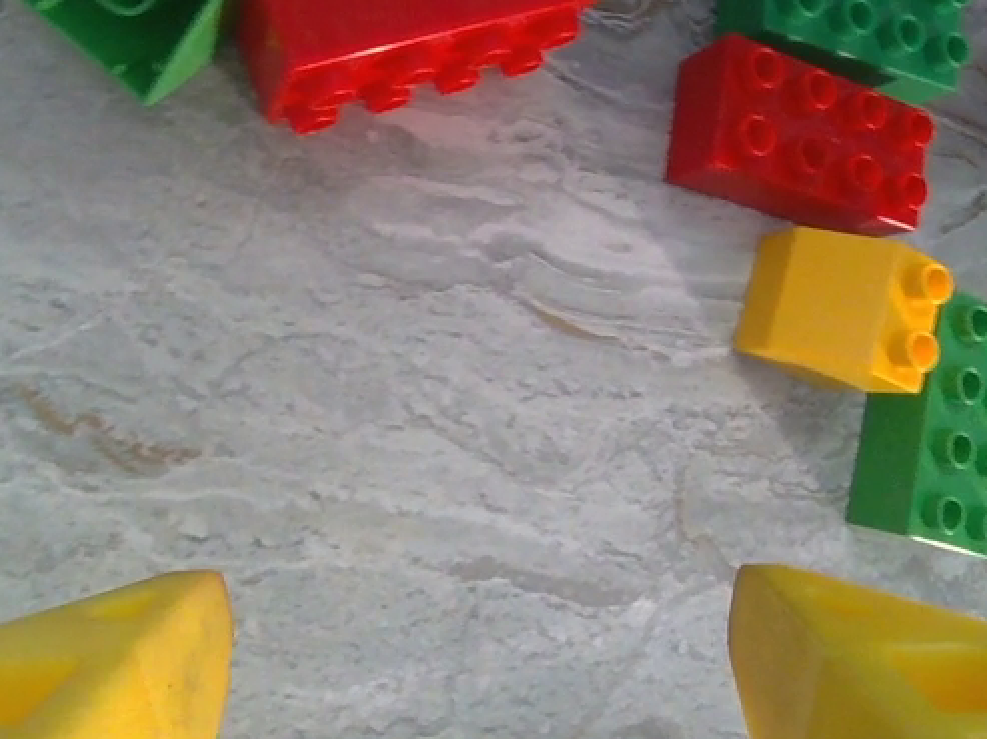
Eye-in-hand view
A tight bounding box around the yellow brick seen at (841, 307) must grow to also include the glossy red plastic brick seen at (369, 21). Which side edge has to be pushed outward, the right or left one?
Left.
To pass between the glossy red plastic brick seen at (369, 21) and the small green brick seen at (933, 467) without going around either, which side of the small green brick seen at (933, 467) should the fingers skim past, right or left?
Left.
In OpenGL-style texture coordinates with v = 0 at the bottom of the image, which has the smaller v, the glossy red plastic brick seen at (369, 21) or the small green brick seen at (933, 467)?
The small green brick.
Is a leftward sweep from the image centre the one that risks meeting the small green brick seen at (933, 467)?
No.
